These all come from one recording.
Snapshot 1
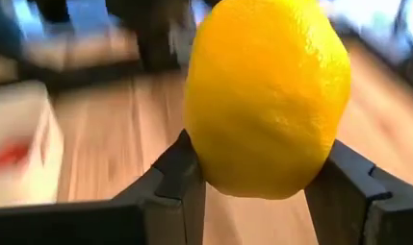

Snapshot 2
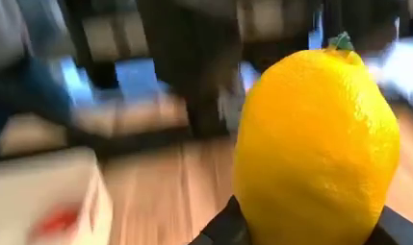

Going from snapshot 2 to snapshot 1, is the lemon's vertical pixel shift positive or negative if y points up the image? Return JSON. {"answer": "positive"}
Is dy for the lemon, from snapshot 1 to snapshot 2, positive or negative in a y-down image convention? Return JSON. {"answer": "positive"}
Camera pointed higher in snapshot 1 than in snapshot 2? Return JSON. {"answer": "no"}
